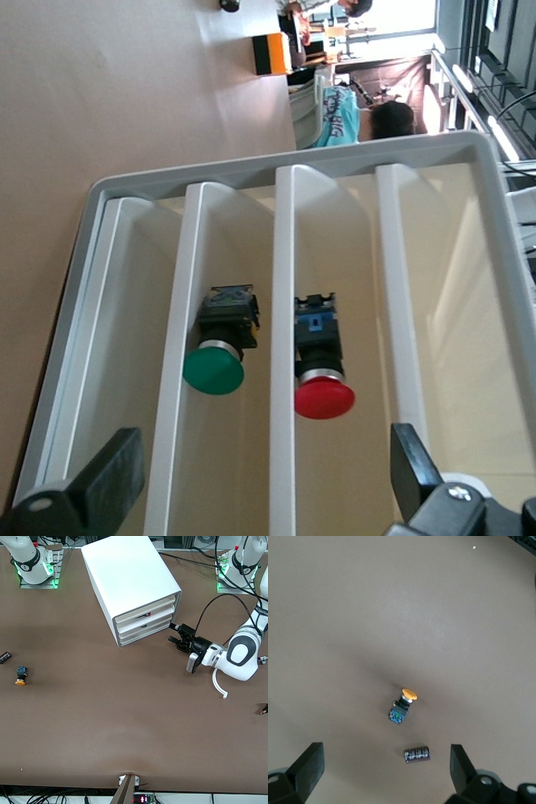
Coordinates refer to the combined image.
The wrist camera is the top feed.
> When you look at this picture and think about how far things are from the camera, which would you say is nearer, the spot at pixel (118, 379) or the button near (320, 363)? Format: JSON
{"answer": "button near (320, 363)"}
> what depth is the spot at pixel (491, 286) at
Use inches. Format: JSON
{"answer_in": 9.8}
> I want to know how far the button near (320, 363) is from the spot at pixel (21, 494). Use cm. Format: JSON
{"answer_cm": 18.0}
